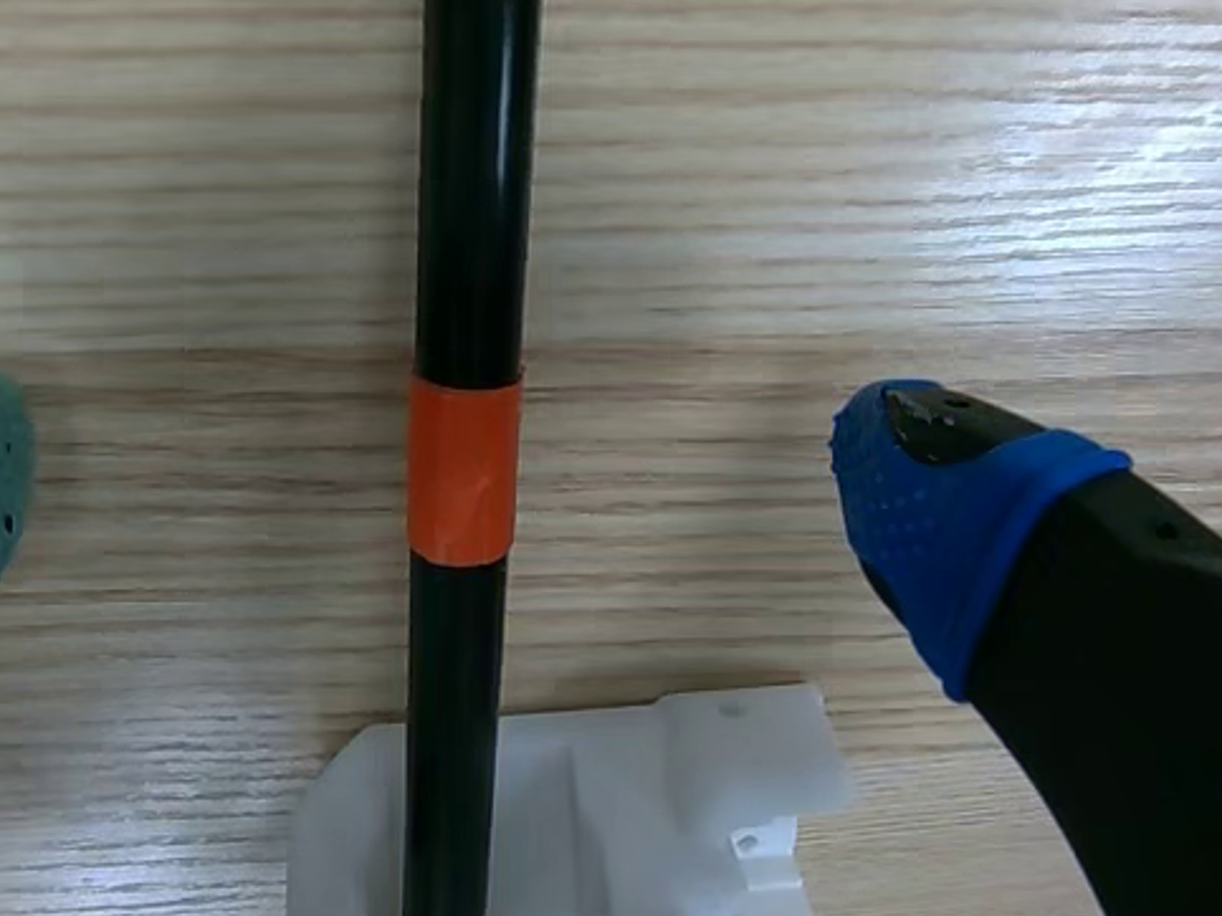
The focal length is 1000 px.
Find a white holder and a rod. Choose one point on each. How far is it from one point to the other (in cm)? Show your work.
White holder: pixel (570, 841), depth ≈ 15.5 cm
Rod: pixel (471, 155), depth ≈ 10.1 cm
Gap in the image plane ≈ 9.7 cm
Depth gap = 15.5 − 10.1 = 5.4 cm
Distance = √(gap in the image plane² + depth gap²) = √(9.7² + 5.4²) = 11.1 cm
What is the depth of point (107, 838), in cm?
17.1
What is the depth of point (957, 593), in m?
0.09
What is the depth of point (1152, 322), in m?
0.15
